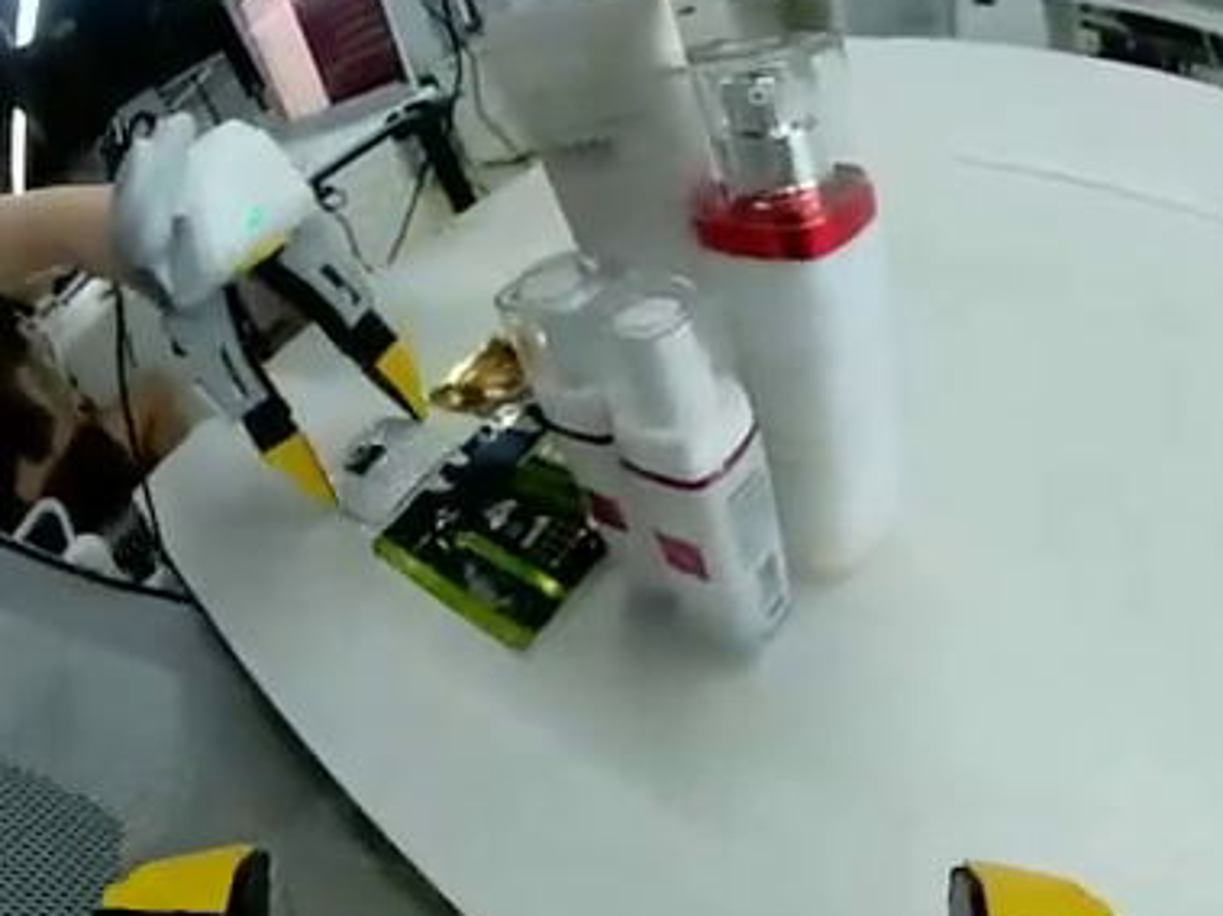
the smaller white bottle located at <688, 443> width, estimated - 0.034 m
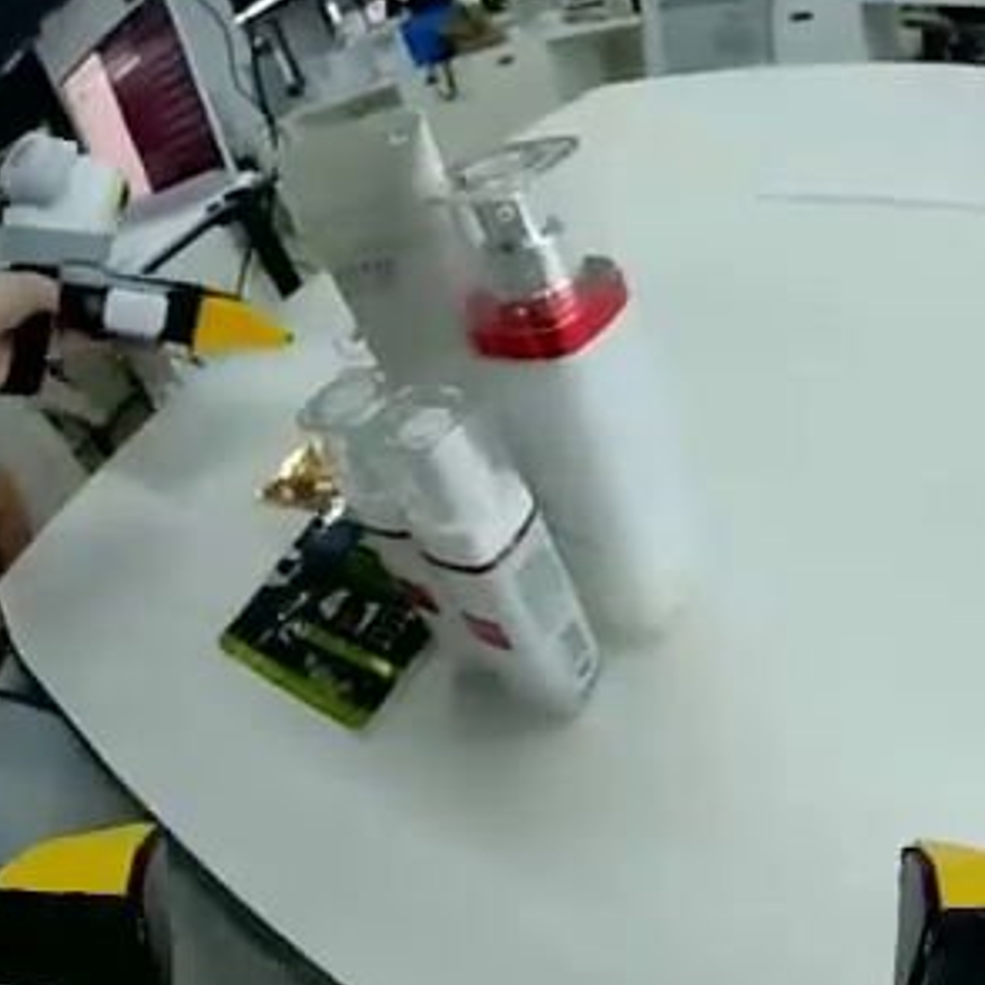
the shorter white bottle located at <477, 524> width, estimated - 0.034 m
